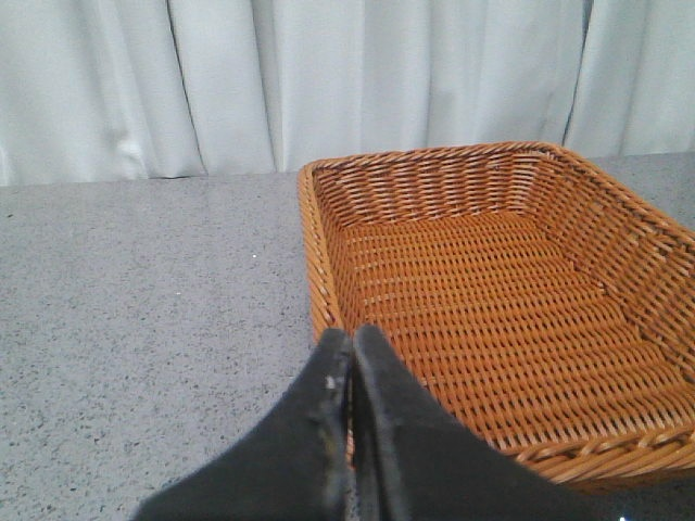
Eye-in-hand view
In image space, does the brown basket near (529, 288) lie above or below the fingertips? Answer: above
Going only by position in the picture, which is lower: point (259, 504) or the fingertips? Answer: point (259, 504)
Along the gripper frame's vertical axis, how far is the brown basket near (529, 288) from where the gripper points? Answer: down by 95 mm
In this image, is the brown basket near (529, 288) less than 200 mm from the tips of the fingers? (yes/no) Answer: no
